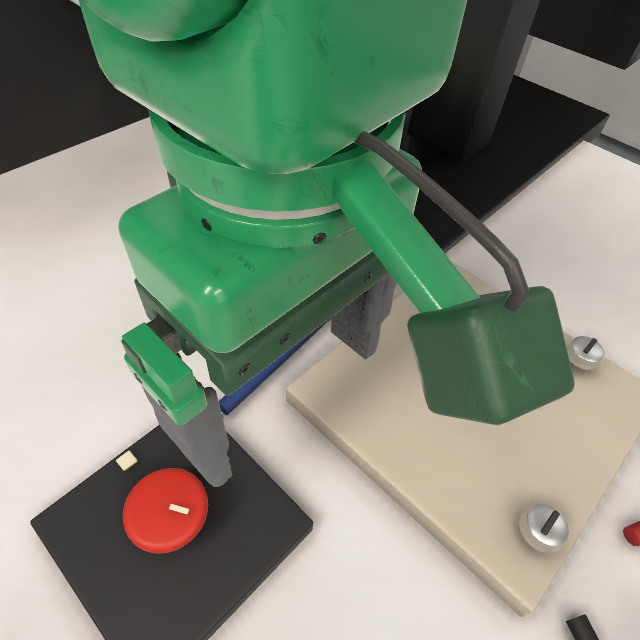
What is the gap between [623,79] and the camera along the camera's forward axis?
1936mm

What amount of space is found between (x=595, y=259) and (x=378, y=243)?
0.452 metres

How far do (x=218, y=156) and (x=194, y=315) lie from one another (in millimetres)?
45

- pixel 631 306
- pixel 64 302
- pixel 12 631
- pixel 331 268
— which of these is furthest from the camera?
pixel 631 306

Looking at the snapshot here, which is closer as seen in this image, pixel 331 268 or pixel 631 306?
pixel 331 268

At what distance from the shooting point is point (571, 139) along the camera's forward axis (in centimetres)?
60.4

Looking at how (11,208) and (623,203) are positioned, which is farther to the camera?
(623,203)

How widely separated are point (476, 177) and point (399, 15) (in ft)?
1.582

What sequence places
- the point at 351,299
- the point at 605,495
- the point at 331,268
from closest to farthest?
the point at 331,268
the point at 351,299
the point at 605,495

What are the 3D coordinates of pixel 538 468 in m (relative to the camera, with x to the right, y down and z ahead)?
(0.144, 0.098, 0.324)

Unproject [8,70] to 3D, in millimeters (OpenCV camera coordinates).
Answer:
(-121, -97, 191)

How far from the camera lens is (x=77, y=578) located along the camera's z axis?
0.273 m

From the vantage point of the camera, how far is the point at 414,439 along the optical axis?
33.2 centimetres

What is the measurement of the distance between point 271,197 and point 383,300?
0.432 ft

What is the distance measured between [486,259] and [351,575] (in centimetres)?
31.2

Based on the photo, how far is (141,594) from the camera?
0.884 ft

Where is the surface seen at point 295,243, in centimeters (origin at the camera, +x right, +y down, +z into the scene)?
(-0.7, -2.1, 13.5)

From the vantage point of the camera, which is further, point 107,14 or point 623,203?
point 623,203

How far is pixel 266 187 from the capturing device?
117mm

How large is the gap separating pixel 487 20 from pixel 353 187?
445 millimetres

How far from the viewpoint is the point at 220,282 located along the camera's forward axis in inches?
5.09

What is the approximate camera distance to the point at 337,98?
0.097 m

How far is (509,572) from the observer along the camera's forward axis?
28.3 cm
